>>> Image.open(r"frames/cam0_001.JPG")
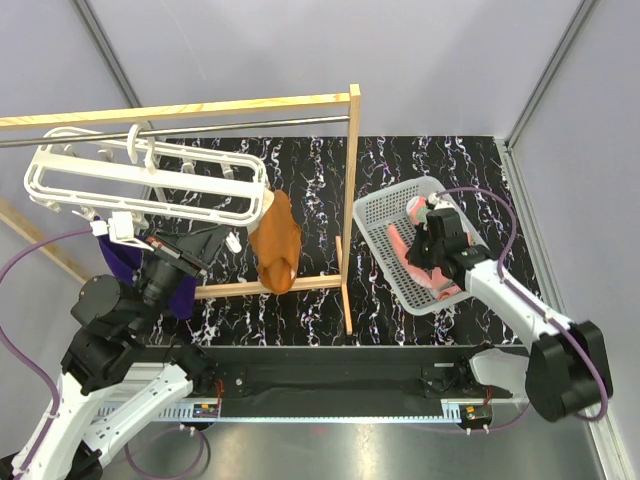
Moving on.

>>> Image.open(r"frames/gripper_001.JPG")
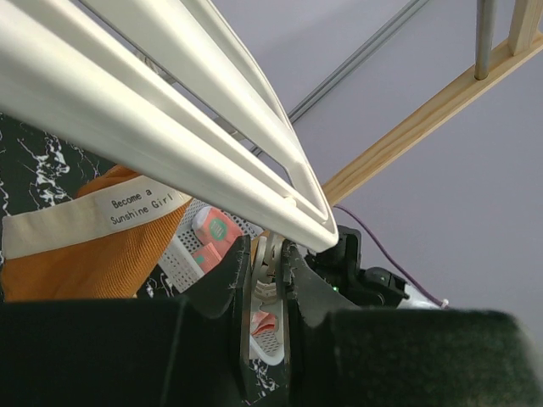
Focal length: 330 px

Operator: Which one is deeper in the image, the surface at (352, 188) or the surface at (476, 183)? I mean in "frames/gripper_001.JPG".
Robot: the surface at (476, 183)
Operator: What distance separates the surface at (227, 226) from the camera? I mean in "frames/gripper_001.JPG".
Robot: 76.9 centimetres
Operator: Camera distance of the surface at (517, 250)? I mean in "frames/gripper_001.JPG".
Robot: 73.0 centimetres
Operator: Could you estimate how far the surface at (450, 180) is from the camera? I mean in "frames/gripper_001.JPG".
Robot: 81.9 centimetres
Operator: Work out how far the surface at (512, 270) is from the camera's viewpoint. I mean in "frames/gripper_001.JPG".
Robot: 73.2 centimetres
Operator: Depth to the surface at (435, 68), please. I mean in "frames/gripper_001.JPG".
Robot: 87.1 centimetres
